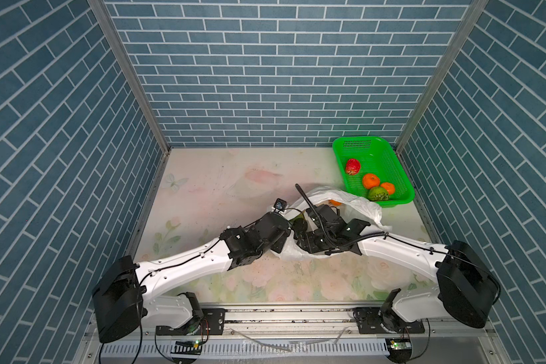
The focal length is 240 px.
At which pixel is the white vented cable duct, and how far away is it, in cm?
(296, 348), 71.3 cm
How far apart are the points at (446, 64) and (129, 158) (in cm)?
128.3
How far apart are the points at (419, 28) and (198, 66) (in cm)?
81.4
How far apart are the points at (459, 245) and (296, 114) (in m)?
0.81
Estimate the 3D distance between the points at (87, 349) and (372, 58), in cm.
133.2
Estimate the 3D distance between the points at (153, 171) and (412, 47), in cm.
121.3
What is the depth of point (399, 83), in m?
1.01
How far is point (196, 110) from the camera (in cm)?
110.8
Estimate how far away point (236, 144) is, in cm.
126.9
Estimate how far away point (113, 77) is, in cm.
88.9
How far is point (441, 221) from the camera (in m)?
0.97
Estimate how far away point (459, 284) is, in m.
0.42
